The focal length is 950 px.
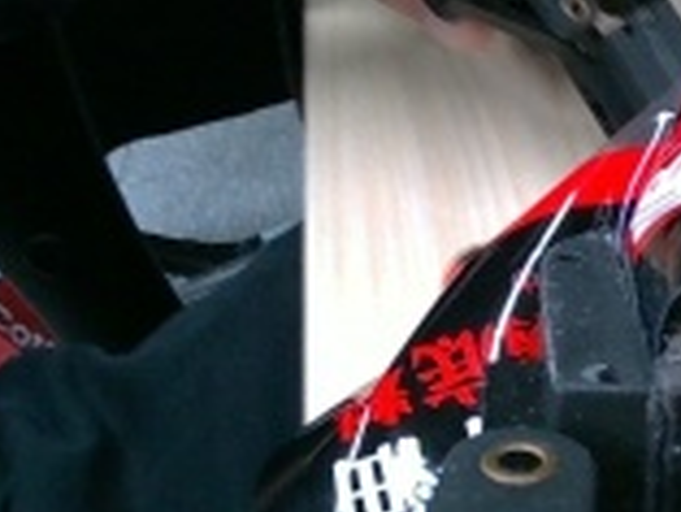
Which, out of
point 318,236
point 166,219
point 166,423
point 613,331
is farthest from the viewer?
point 166,219

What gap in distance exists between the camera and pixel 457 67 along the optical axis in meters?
0.280

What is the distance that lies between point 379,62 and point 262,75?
3.067ft

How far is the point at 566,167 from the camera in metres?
0.227

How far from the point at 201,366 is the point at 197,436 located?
2.5cm

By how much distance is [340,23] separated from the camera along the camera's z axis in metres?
0.334

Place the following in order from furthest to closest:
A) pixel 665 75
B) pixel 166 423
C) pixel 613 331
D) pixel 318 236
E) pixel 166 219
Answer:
pixel 166 219 → pixel 166 423 → pixel 318 236 → pixel 665 75 → pixel 613 331

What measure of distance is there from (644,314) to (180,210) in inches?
56.98

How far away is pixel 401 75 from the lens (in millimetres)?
293

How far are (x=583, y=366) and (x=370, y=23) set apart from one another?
262 millimetres

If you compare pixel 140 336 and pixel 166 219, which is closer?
pixel 140 336

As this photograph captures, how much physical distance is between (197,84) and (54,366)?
3.028 feet

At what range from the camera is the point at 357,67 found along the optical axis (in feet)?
1.008

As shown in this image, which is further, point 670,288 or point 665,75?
point 665,75

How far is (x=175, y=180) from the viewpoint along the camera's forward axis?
61.61 inches

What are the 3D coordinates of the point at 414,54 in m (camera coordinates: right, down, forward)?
(0.024, -0.064, 0.297)

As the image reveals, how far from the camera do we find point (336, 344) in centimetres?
22.8

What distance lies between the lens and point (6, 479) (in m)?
0.305

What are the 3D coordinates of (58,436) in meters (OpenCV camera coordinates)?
(-0.085, 0.056, 0.317)

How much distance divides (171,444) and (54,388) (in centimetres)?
6.0

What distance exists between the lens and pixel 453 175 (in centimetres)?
24.7

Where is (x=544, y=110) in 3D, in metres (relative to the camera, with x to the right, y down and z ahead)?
(0.055, -0.039, 0.246)
